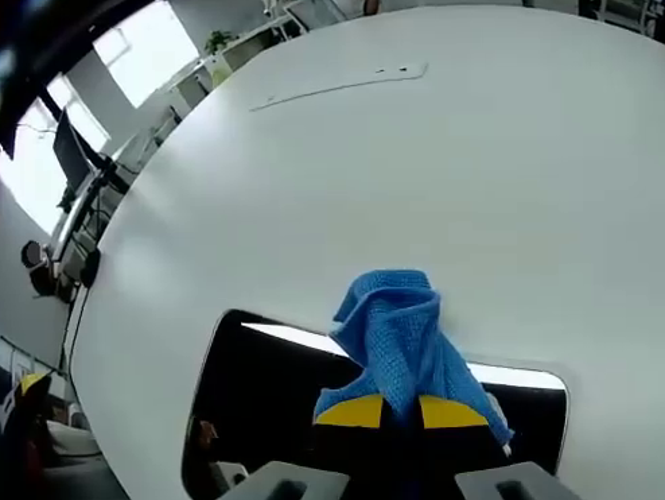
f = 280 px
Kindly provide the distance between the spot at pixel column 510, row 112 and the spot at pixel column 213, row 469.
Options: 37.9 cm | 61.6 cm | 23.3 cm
37.9 cm
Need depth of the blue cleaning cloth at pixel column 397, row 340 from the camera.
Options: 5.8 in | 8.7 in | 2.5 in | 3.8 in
3.8 in
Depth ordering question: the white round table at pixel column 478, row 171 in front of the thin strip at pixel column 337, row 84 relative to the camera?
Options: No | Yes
Yes
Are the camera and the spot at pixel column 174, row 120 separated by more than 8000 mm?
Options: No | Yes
No
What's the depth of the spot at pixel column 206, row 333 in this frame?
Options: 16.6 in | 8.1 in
8.1 in
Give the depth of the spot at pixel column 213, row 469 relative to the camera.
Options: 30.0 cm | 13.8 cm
13.8 cm
